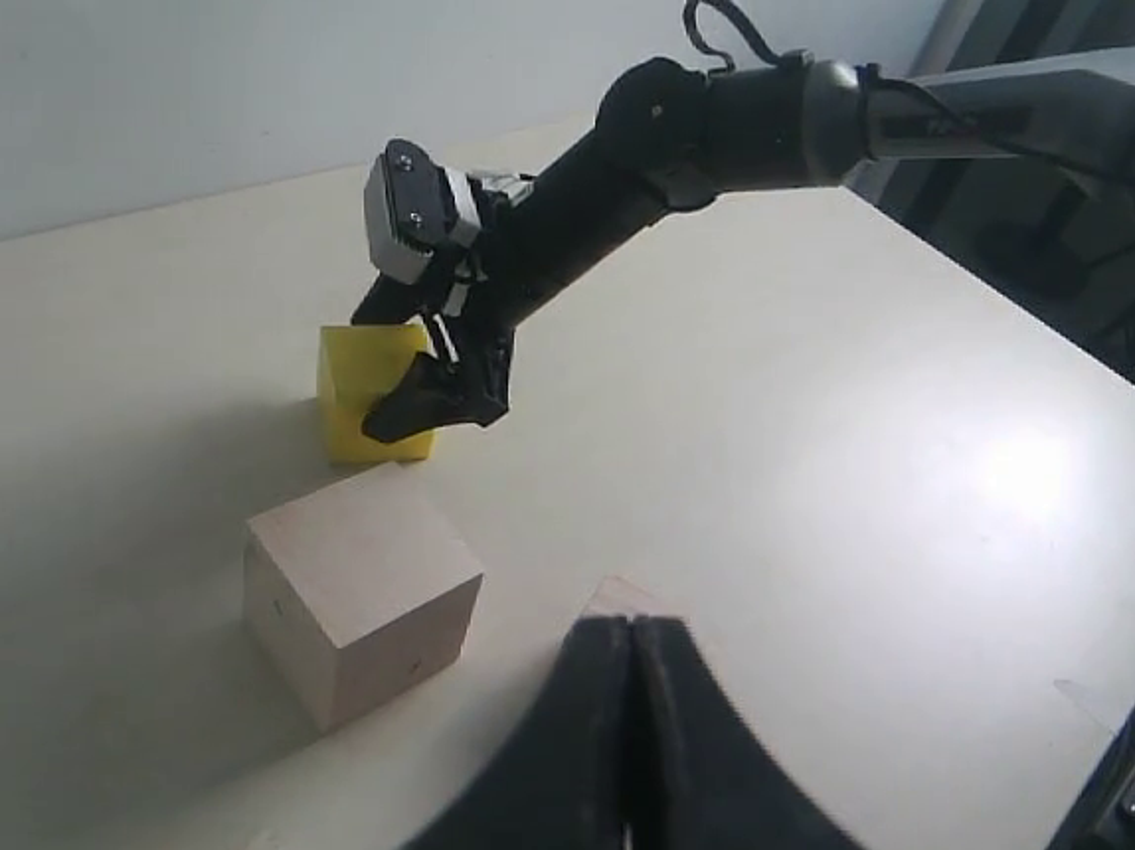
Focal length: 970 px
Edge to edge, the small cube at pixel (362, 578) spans eleven centimetres.
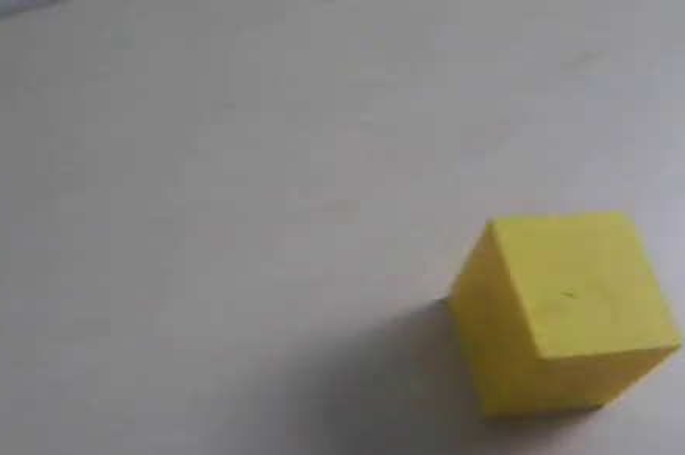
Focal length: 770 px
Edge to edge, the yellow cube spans eight centimetres.
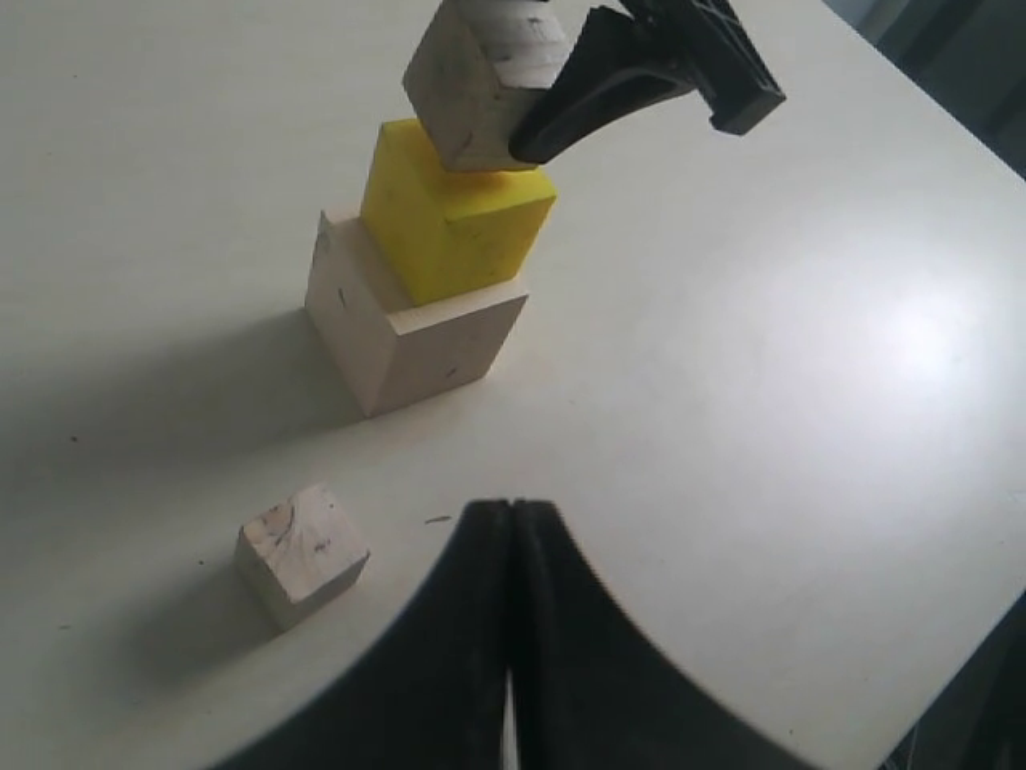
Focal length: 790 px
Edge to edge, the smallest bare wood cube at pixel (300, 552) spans five centimetres.
